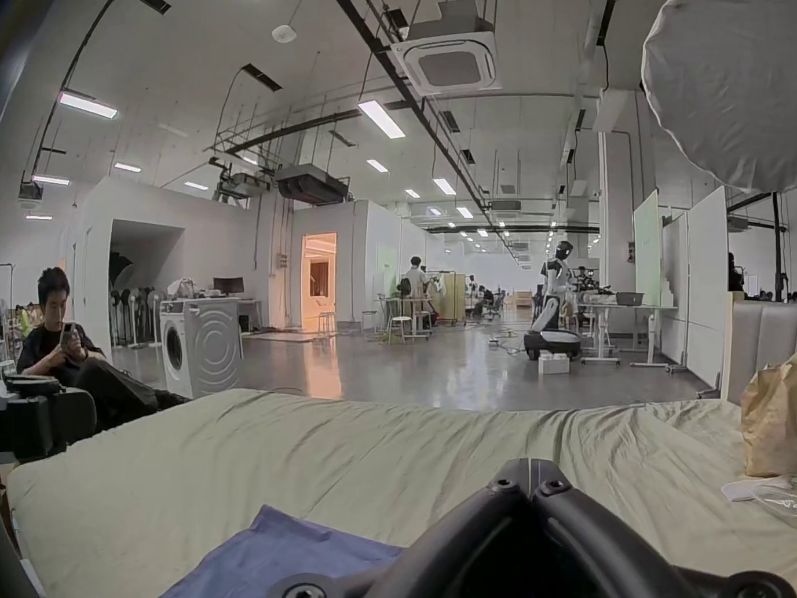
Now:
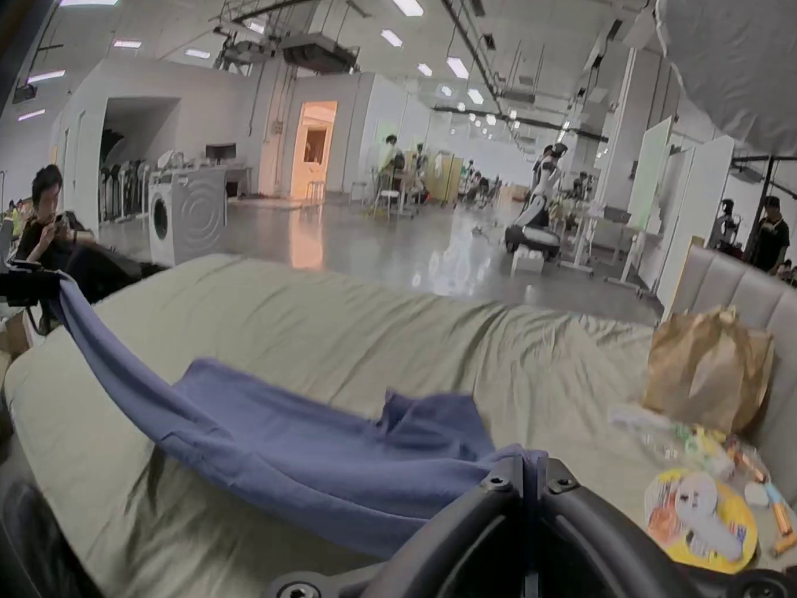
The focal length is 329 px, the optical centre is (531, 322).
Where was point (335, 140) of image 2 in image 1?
[338, 271]
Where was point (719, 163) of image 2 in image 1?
[716, 219]
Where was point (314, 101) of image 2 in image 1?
[313, 234]
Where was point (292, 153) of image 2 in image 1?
[299, 287]
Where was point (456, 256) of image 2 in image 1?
[474, 371]
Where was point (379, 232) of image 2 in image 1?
[396, 357]
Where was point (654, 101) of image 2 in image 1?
[633, 180]
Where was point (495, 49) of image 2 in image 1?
[474, 163]
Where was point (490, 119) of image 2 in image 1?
[481, 233]
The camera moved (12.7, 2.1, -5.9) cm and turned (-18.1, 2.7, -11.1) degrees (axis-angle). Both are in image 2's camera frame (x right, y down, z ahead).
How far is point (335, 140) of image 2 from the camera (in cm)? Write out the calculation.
In image 1: (338, 271)
Lens distortion: too large to triangulate
Depth ≈ 540.8 cm
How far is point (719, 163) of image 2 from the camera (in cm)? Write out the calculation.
In image 1: (716, 219)
Lens distortion: too large to triangulate
Depth ≈ 225.2 cm
